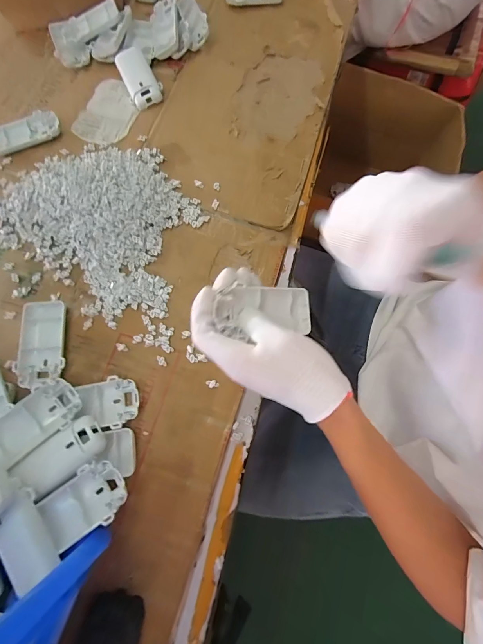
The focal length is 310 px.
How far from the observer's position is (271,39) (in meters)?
0.438

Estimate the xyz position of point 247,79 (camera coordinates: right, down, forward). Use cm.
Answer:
(0.9, -37.6, 43.4)

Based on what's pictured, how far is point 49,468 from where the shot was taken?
313 mm

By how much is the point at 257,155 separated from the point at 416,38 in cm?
58.0

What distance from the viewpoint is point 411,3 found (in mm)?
539

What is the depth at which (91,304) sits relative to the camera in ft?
1.229

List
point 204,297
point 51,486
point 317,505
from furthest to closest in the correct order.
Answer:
point 317,505, point 51,486, point 204,297

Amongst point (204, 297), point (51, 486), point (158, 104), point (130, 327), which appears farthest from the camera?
point (158, 104)

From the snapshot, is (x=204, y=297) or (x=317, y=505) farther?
(x=317, y=505)

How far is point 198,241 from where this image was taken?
1.268 feet

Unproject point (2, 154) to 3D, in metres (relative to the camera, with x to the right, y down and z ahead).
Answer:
(-0.333, -0.238, 0.416)

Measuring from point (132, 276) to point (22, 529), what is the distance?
0.844 feet

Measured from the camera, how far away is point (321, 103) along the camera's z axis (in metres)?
0.417

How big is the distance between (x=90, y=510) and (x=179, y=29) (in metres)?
0.621

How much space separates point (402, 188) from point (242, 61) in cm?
44.3

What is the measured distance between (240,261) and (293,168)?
0.151m

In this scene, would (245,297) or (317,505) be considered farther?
(317,505)

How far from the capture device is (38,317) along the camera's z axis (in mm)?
364

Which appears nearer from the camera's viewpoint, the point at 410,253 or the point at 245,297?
the point at 410,253

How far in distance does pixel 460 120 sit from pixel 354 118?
21.9cm

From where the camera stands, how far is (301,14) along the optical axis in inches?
17.53

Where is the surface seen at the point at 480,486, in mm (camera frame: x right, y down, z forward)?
(226, 152, 301)

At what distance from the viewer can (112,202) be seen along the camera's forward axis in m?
0.365
